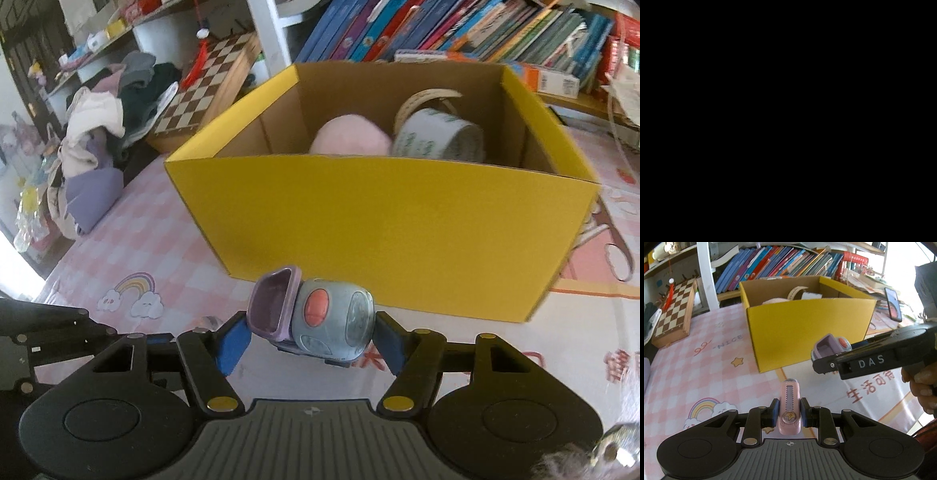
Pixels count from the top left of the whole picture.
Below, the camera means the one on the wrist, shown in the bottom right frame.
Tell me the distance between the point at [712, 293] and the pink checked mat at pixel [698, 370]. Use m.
0.347m

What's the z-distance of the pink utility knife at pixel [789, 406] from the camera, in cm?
12.6cm

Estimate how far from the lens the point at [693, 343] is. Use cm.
29.5cm

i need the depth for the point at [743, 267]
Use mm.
437mm

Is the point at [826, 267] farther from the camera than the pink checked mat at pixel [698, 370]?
Yes

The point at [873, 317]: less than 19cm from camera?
No

